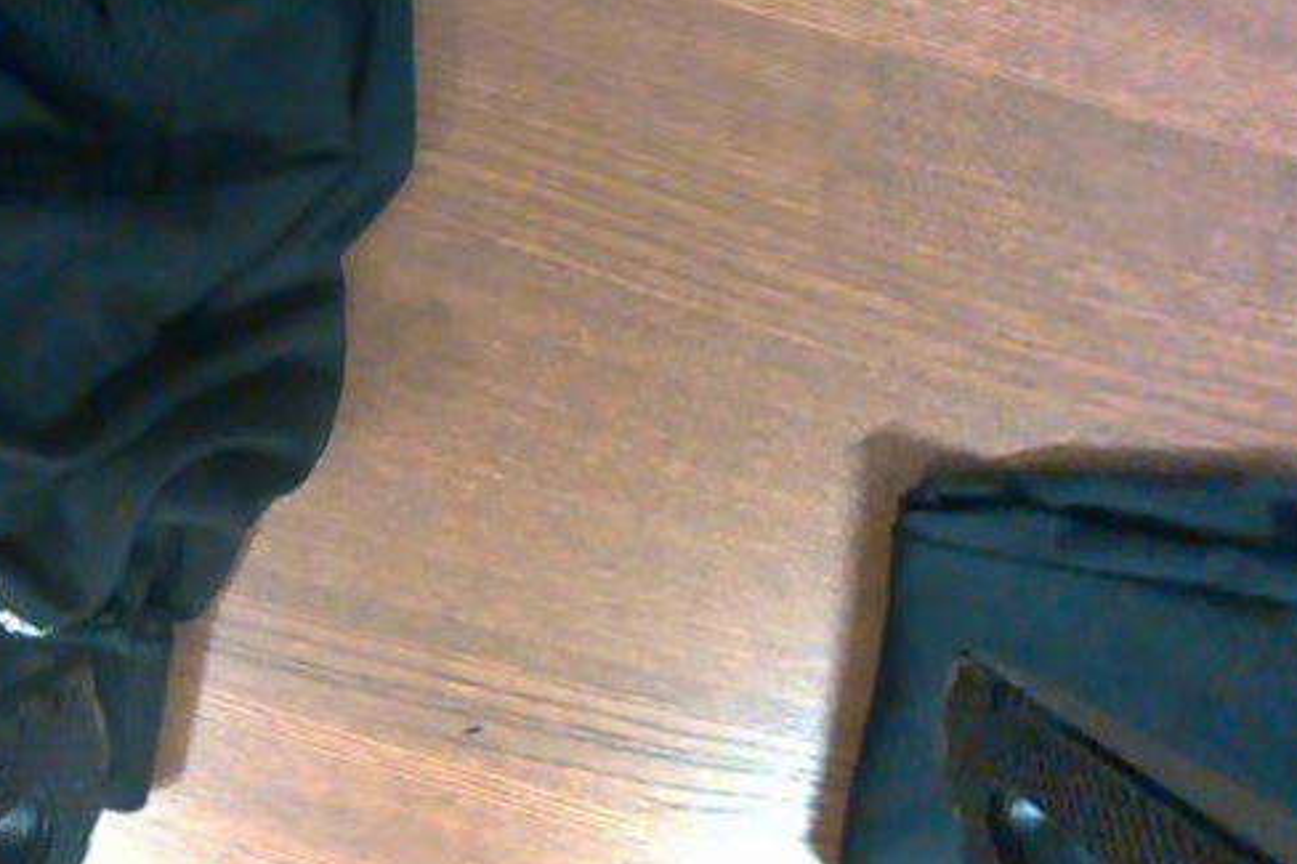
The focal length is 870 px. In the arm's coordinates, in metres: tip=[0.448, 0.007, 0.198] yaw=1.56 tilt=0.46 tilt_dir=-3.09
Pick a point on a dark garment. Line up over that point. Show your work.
Dark garment: at (1173, 594)
Where the gripper would land: (544, 494)
Gap right in the picture ≈ 0.214 m
Gap up in the picture ≈ -0.032 m
Picture right, in the arm's axes = (cos(yaw), sin(yaw)) = (cos(1.56), sin(1.56)) = (0.011, 1.000)
Picture up, in the arm's axes = (-sin(yaw), cos(yaw)) = (-1.000, 0.011)
Move = gap right × picture right + gap up × picture up = 0.214 × (0.011, 1.000) + (-0.032) × (-1.000, 0.011) = (0.034, 0.214) m
Target = tip + move = (0.448, 0.007) + (0.034, 0.214) = (0.482, 0.221) m
Length of the move = √(0.034² + 0.214²) = 0.217 m
Lined up already (within 0.02 m)? 0.217 ≥ 0.02, so no
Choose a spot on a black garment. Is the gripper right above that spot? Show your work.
Black garment: at (43, 155)
Where the gripper would land: (544, 494)
Gap right in the picture ≈ -0.149 m
Gap up in the picture ≈ 0.104 m
Picture right, in the arm's axes = (cos(yaw), sin(yaw)) = (cos(1.56), sin(1.56)) = (0.011, 1.000)
Picture up, in the arm's axes = (-sin(yaw), cos(yaw)) = (-1.000, 0.011)
Move = gap right × picture right + gap up × picture up = -0.149 × (0.011, 1.000) + 0.104 × (-1.000, 0.011) = (-0.106, -0.148) m
Target = tip + move = (0.448, 0.007) + (-0.106, -0.148) = (0.342, -0.141) m
Length of the move = √((-0.106)² + (-0.148)²) = 0.182 m
Lined up (within 0.02 m)? 0.182 ≥ 0.02, so no
